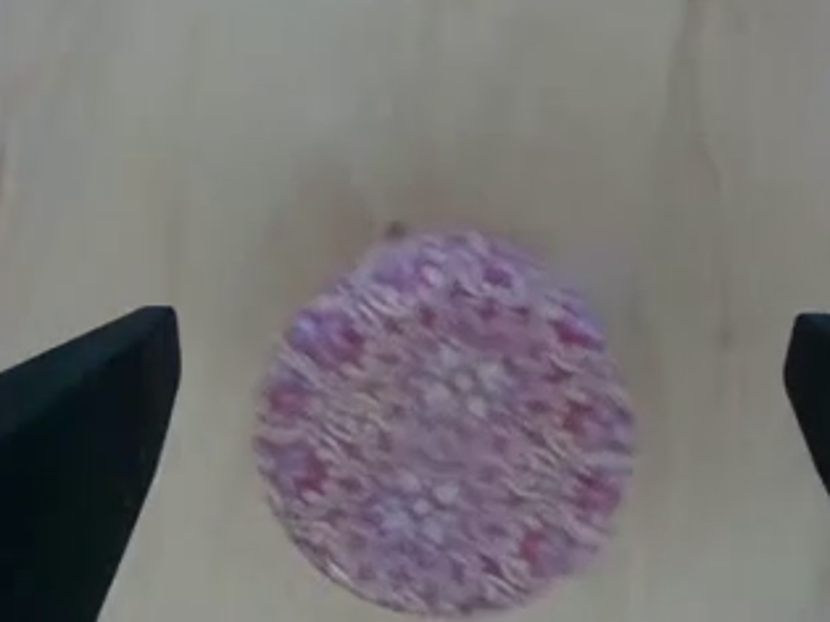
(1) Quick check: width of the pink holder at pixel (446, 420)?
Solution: 6.1 cm
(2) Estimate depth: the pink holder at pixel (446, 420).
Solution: 13.6 cm
